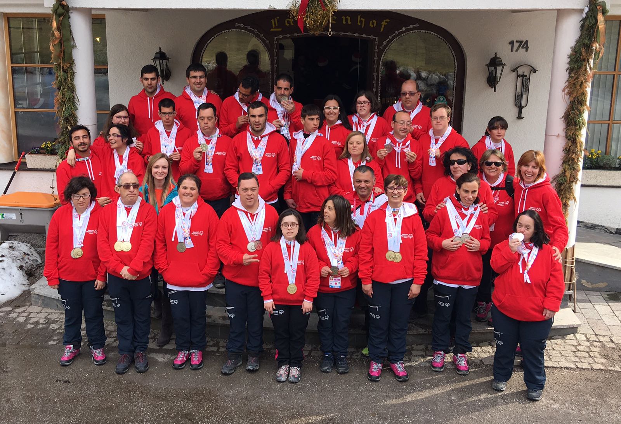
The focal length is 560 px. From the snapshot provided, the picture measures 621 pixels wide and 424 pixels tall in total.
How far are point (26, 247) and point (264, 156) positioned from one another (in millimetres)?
4314

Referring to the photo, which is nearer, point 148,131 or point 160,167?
point 160,167

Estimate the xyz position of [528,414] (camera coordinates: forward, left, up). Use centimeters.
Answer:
(447, -176, -163)

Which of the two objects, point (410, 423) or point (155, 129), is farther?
point (155, 129)

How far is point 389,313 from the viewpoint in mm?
5016

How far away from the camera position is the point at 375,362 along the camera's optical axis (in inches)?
197

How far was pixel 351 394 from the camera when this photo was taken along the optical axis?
4.73 m

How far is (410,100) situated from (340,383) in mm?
3217

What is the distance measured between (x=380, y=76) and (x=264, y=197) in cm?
363

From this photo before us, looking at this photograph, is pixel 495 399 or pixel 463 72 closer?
pixel 495 399

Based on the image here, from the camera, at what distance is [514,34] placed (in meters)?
7.93

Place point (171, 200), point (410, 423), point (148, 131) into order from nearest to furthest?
point (410, 423) → point (171, 200) → point (148, 131)

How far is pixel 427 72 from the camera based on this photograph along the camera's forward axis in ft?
27.3

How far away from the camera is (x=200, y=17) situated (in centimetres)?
819

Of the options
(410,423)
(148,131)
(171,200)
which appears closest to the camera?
(410,423)

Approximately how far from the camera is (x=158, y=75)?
7059 millimetres

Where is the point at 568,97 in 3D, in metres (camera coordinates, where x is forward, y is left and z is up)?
(5.80, -2.70, 1.19)

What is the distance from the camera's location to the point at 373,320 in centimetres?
502

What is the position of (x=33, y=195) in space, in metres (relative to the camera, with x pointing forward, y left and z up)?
(7.90, 3.94, 0.24)

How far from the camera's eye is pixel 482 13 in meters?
7.89

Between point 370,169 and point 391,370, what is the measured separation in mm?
1863

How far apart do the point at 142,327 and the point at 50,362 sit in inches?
37.8

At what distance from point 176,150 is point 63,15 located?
1.89 meters
